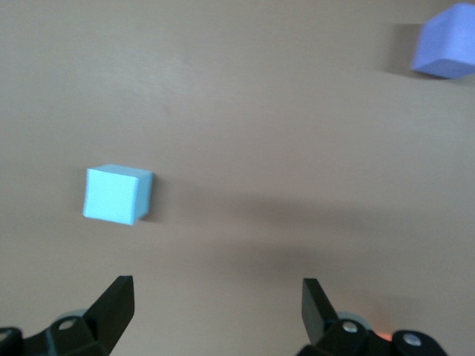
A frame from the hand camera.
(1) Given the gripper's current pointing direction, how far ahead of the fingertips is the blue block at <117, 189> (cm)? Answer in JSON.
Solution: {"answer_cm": 18}
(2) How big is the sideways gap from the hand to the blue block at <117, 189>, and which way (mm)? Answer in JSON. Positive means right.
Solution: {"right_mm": -132}
